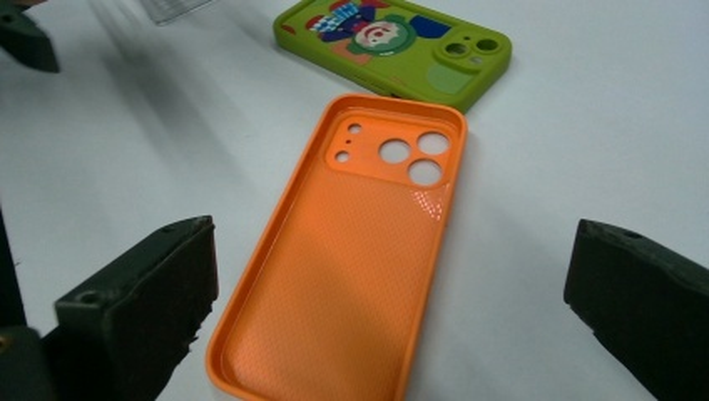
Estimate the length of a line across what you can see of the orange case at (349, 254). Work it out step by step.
Actual size ≈ 7.7 cm
Edge pixels: (265, 233), (433, 276)
Apparent size = √((433 − 265)² + (276 − 233)²) = 173 px
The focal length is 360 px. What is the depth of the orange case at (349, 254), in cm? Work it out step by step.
Distance = focal length × actual size / apparent size = 360 × 7.7 / 173 = 16.0 cm
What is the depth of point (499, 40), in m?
0.214
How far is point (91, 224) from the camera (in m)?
0.193
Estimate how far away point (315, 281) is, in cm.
15.8
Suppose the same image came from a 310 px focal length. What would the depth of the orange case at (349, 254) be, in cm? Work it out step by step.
Distance = focal length × actual size / apparent size = 310 × 7.7 / 173 = 13.8 cm
